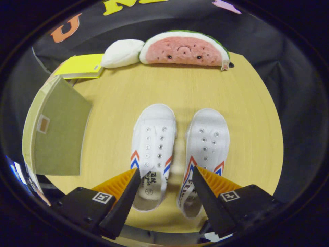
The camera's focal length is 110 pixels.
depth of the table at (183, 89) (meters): 0.284
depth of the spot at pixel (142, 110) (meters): 0.264
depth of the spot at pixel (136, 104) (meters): 0.276
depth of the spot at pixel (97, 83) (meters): 0.347
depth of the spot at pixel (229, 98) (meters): 0.255
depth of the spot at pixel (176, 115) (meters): 0.249
